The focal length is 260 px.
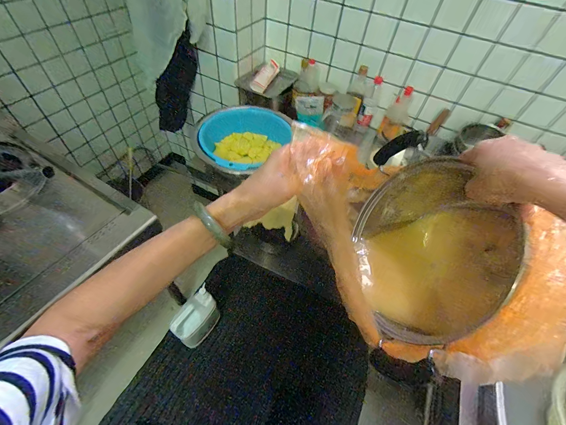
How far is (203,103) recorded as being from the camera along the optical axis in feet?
4.09

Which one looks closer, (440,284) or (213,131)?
(440,284)

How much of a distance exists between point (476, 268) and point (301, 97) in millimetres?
918

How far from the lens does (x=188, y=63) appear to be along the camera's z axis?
1.06m

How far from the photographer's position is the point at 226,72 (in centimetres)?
108.3

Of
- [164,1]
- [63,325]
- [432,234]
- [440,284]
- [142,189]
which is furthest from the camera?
[142,189]

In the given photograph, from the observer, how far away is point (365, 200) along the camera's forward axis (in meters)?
0.46

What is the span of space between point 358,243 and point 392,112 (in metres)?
0.78

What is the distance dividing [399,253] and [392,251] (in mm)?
13

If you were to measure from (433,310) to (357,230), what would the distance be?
0.552ft

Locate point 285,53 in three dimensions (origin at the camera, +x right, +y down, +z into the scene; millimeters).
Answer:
(10, -710, 1165)

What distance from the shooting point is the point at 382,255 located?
19.03 inches

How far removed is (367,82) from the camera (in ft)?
3.40

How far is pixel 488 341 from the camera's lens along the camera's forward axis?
10.41 inches

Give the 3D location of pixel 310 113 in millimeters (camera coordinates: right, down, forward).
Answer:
(113, -408, 1071)

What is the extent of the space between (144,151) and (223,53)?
83.8cm

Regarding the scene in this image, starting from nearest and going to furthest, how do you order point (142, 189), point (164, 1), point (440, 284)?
point (440, 284) < point (164, 1) < point (142, 189)

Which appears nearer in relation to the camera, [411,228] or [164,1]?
[411,228]

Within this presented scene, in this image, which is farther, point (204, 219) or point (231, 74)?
point (231, 74)

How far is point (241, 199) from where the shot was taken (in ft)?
0.94

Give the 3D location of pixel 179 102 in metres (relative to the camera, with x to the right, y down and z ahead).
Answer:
(-0.472, -0.504, 1.192)

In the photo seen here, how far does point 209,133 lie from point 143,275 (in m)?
0.71

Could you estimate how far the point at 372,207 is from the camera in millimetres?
463
